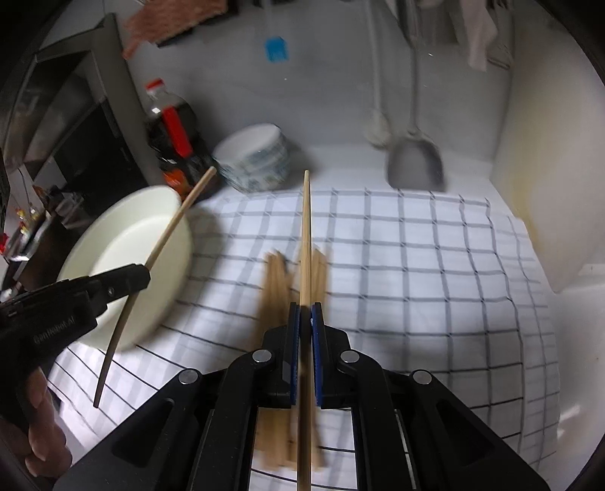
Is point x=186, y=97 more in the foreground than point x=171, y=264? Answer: Nope.
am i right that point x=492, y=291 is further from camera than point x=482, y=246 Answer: Nope.
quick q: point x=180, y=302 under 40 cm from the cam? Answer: Yep.
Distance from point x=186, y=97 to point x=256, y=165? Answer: About 25.0 cm.
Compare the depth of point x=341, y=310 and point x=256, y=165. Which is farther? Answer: Point x=256, y=165.
